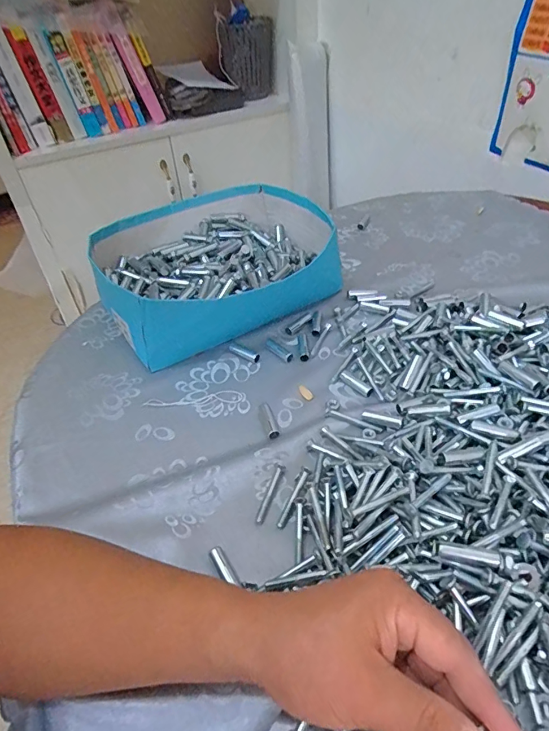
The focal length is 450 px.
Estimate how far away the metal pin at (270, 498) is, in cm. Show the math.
Edges: (281, 465), (257, 525)
Real size ≈ 5.6 cm
Apparent size = √((281 - 257)² + (525 - 465)²) = 65 px
Distance from the camera = focal length × real size / apparent size = 450 × 5.6 / 65 = 38.8 cm
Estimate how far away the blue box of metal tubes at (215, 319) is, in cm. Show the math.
Edges: (107, 312), (331, 218)
Real size ≈ 32.5 cm
Apparent size = √((331 - 107)² + (312 - 218)²) = 243 px
Distance from the camera = focal length × real size / apparent size = 450 × 32.5 / 243 = 60.2 cm
